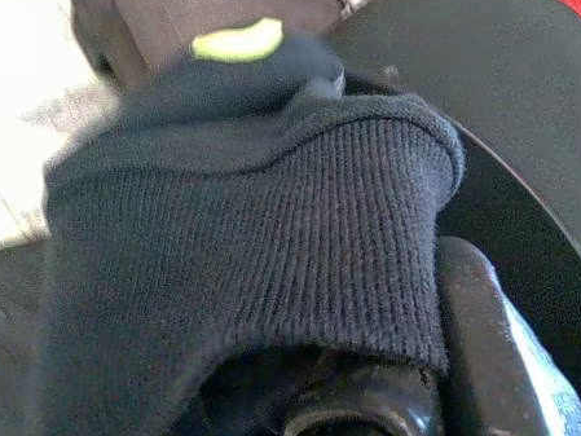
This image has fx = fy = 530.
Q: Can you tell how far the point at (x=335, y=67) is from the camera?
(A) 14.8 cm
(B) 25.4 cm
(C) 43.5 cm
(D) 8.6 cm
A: (A) 14.8 cm
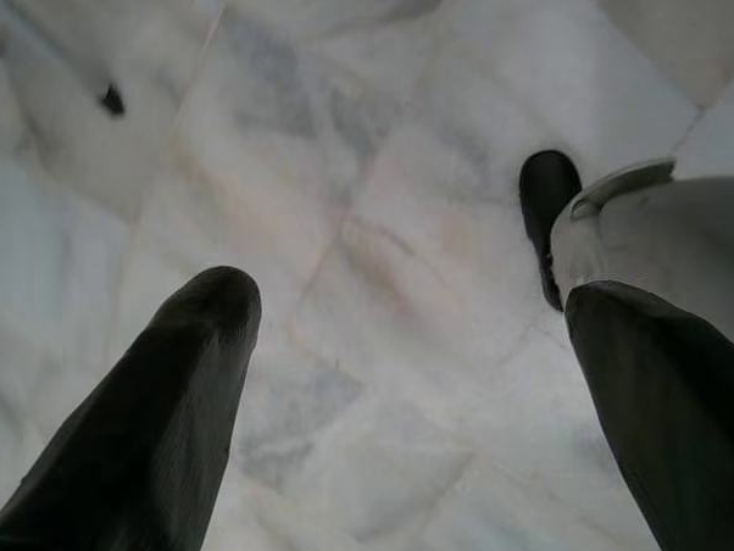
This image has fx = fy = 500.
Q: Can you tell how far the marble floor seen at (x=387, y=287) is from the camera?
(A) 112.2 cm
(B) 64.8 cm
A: (B) 64.8 cm
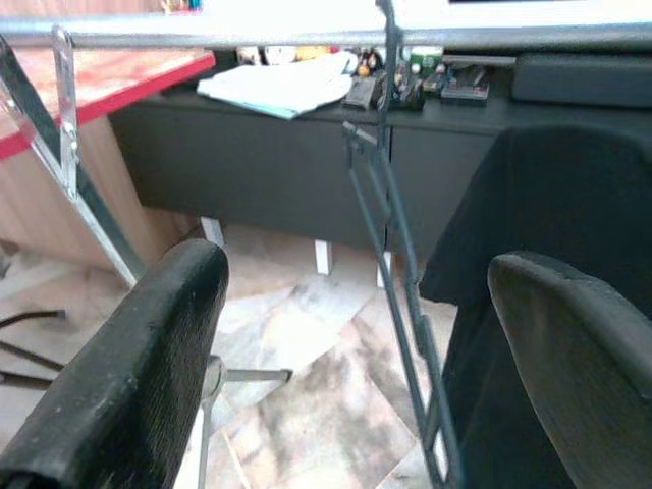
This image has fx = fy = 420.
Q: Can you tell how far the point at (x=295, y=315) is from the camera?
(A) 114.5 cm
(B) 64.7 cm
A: (A) 114.5 cm
